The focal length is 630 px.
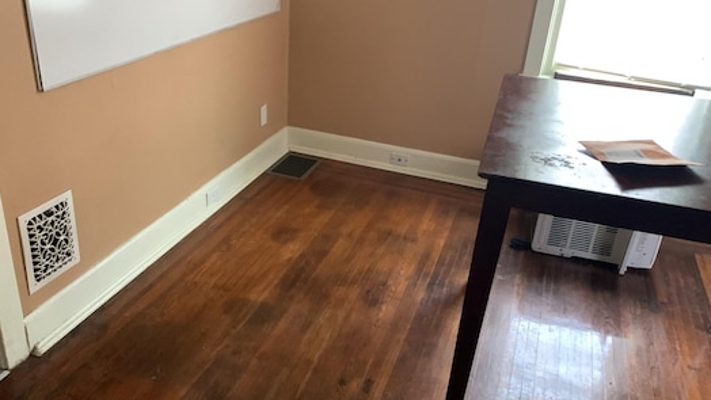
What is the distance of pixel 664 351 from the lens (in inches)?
89.0

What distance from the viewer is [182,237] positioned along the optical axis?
8.94 ft

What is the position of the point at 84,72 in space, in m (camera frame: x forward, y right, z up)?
(2.00, -0.86, 0.40)

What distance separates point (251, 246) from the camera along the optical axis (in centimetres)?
272

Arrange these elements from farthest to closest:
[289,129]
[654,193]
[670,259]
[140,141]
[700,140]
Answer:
[289,129], [670,259], [140,141], [700,140], [654,193]

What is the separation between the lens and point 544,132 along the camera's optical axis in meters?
1.80

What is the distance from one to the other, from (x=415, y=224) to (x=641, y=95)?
1150 millimetres

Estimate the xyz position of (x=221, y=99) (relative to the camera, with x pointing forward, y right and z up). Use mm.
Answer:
(2899, -611, 458)

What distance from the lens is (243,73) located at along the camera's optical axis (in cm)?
306

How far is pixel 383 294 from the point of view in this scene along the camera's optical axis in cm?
245

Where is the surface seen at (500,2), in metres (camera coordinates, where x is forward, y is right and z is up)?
(3.05, 0.69, 0.94)

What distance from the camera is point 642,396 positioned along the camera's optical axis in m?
2.05

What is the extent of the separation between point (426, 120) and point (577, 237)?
3.47 ft

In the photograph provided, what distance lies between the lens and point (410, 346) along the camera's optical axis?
2.19 meters

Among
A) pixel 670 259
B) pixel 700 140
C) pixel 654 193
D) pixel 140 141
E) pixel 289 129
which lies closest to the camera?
pixel 654 193

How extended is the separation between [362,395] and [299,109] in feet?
6.73

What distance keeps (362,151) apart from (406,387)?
1809mm

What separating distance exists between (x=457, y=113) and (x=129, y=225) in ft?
5.79

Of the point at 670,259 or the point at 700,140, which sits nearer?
the point at 700,140

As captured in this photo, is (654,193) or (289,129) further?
(289,129)

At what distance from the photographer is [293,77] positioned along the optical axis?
11.7 feet

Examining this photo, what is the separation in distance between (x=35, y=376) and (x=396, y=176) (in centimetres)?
209

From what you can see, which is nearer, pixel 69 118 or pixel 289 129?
pixel 69 118
